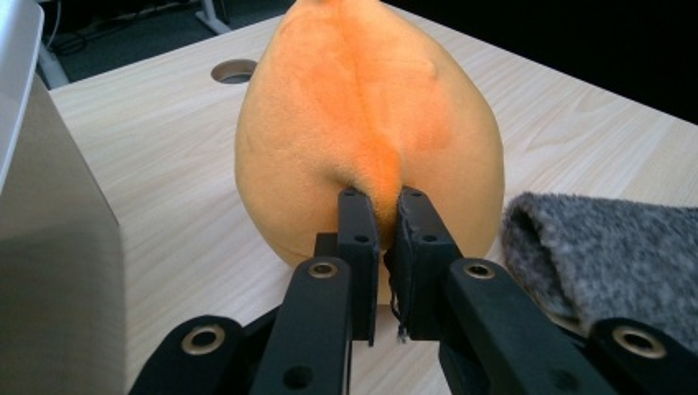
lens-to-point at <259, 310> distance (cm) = 19
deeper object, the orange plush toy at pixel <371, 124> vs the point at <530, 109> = point at <530, 109>
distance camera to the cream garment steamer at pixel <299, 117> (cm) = Not found
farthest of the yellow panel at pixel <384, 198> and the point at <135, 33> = Not in this picture
